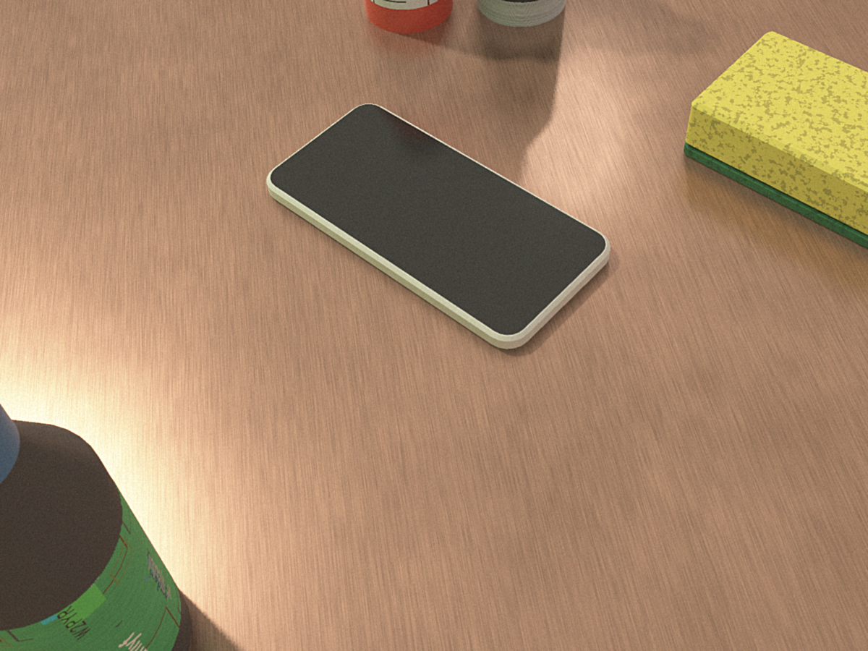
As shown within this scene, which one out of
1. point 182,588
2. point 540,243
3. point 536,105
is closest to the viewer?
point 182,588

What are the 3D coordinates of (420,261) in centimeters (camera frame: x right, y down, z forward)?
(-0.6, -2.7, 44.7)

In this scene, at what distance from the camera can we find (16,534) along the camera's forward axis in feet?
0.865

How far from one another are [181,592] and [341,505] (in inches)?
2.50

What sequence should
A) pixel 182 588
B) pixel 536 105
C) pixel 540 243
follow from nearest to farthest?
pixel 182 588, pixel 540 243, pixel 536 105

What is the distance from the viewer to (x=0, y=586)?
0.873 ft

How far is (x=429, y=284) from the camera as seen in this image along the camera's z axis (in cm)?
43.9

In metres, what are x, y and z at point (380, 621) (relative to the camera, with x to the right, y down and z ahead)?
(-0.018, 0.101, 0.360)

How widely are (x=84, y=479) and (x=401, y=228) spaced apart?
212 millimetres

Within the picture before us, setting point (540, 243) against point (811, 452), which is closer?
point (811, 452)

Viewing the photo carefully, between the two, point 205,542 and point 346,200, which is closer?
point 205,542

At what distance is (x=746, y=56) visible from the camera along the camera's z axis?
1.577ft

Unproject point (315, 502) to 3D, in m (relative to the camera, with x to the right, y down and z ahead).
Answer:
(-0.044, 0.065, 0.389)

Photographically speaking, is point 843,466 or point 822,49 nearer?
point 843,466

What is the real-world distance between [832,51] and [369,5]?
0.236m

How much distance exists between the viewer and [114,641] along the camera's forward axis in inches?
12.15

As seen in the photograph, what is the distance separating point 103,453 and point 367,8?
0.281 metres

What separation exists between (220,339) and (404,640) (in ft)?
0.498

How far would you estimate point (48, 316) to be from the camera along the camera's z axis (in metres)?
0.451

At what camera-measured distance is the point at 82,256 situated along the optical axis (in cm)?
47.1

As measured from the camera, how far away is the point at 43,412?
420mm

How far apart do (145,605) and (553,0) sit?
1.221ft

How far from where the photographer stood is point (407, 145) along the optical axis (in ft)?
1.609
